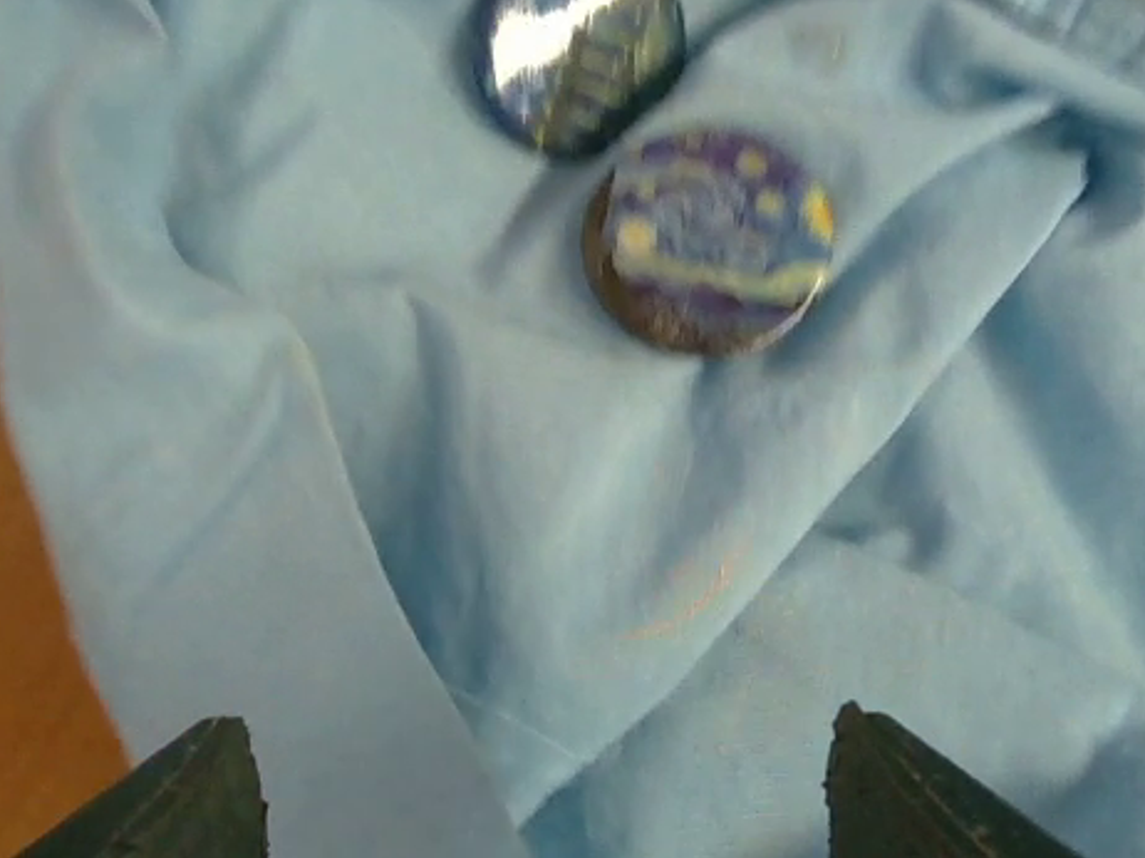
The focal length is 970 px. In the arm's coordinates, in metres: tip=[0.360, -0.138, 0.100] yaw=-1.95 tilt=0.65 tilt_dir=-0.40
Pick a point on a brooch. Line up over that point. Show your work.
Brooch: at (712, 239)
Spot straight below the gripper: (536, 728)
Error right in the picture ≈ 0.031 m
Error up in the picture ≈ 0.081 m
Picture right, in the arm's axes = (cos(yaw), sin(yaw)) = (cos(-1.95), sin(-1.95)) = (-0.370, -0.929)
Picture up, in the arm's axes = (-sin(yaw), cos(yaw)) = (0.929, -0.370)
Move = error right × picture right + error up × picture up = 0.031 × (-0.370, -0.929) + 0.081 × (0.929, -0.370) = (0.064, -0.059) m
Goal = tip + move = (0.360, -0.138) + (0.064, -0.059) = (0.424, -0.197) m
Length of the move = √(0.064² + (-0.059)²) = 0.087 m
Already lined up (within 0.02 m)? 0.087 ≥ 0.02, so no
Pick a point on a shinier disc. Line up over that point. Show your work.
Shinier disc: at (578, 43)
Spot straight below the gripper: (536, 728)
Error right in the picture ≈ 0.008 m
Error up in the picture ≈ 0.128 m
Picture right, in the arm's axes = (cos(yaw), sin(yaw)) = (cos(-1.95), sin(-1.95)) = (-0.370, -0.929)
Picture up, in the arm's axes = (-sin(yaw), cos(yaw)) = (0.929, -0.370)
Move = error right × picture right + error up × picture up = 0.008 × (-0.370, -0.929) + 0.128 × (0.929, -0.370) = (0.116, -0.055) m
Goal = tip + move = (0.360, -0.138) + (0.116, -0.055) = (0.476, -0.193) m
Length of the move = √(0.116² + (-0.055)²) = 0.128 m
Already lined up (within 0.02 m)? 0.128 ≥ 0.02, so no
